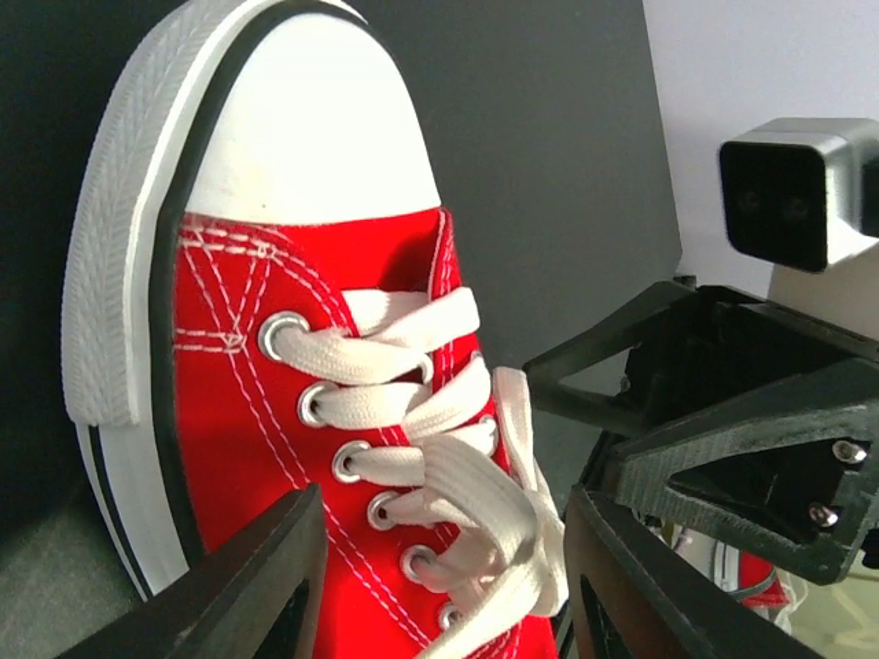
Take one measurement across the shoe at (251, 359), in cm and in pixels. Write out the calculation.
True size: about 8.4 cm
Endpoints: (67, 406), (474, 303)
Size in the image = sqrt((474 - 67)^2 + (406 - 303)^2) = 420 px
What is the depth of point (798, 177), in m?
0.158
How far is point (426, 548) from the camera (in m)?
0.124
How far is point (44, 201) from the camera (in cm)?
10.1
